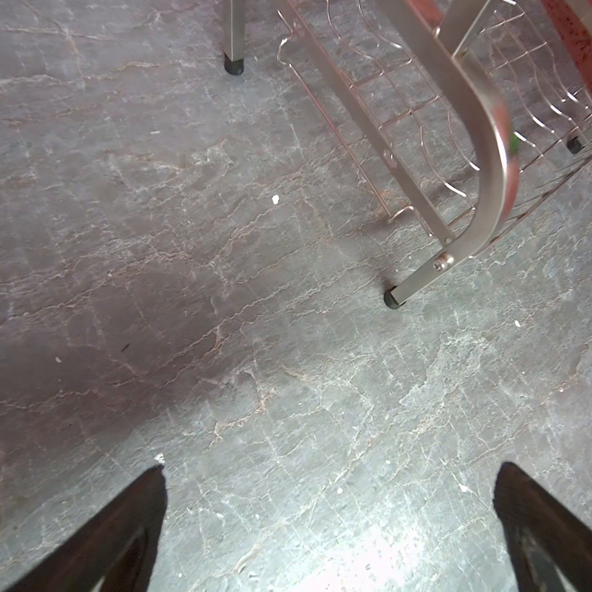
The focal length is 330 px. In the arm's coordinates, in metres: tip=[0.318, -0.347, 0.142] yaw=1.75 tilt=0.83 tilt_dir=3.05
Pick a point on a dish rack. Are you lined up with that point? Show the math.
Dish rack: pixel (474, 130)
Going straight down, the gripper lands at: (271, 446)
Error right in the image ≈ 0.060 m
Error up in the image ≈ 0.121 m
Image right, in the arm's axes = (cos(yaw), sin(yaw)) = (cos(1.75), sin(1.75)) = (-0.178, 0.984)
Image up, in the arm's axes = (-sin(yaw), cos(yaw)) = (-0.984, -0.178)
Move = error right × image right + error up × image up = 0.060 × (-0.178, 0.984) + 0.121 × (-0.984, -0.178) = (-0.130, 0.038) m
New position = tip + move = (0.318, -0.347) + (-0.130, 0.038) = (0.188, -0.309) m
Length of the move = √((-0.130)² + 0.038²) = 0.135 m
Lined up (within 0.02 m)? 0.135 ≥ 0.02, so no
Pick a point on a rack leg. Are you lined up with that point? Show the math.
Rack leg: pixel (234, 58)
Going straight down, the gripper lands at: (271, 446)
Error right in the image ≈ -0.045 m
Error up in the image ≈ 0.277 m
Image right, in the arm's axes = (cos(yaw), sin(yaw)) = (cos(1.75), sin(1.75)) = (-0.178, 0.984)
Image up, in the arm's axes = (-sin(yaw), cos(yaw)) = (-0.984, -0.178)
Move = error right × image right + error up × image up = -0.045 × (-0.178, 0.984) + 0.277 × (-0.984, -0.178) = (-0.265, -0.094) m
New position = tip + move = (0.318, -0.347) + (-0.265, -0.094) = (0.053, -0.441) m
Length of the move = √((-0.265)² + (-0.094)²) = 0.281 m
Lined up (within 0.02 m)? 0.281 ≥ 0.02, so no
